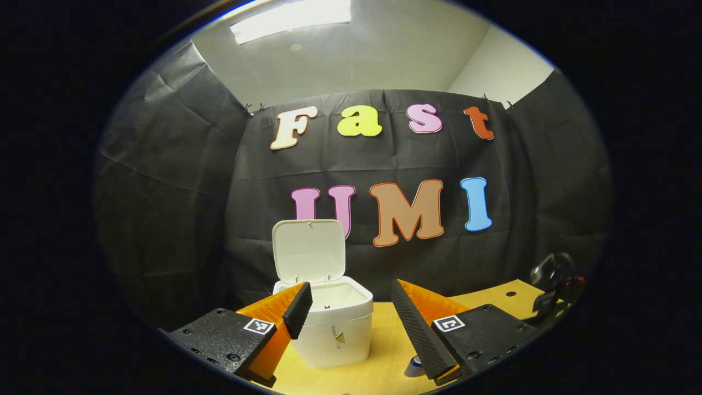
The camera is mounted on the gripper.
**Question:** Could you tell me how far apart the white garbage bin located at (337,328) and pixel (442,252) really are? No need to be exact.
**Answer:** 61 cm

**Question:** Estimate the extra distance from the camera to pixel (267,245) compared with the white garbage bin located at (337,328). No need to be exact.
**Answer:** 52 cm

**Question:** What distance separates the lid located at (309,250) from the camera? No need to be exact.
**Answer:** 43 cm

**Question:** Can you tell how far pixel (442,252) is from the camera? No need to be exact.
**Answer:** 68 cm

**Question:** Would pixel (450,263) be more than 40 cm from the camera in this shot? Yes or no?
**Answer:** yes

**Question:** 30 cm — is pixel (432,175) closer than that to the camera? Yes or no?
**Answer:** no

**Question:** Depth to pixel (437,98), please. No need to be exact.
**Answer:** 75 cm

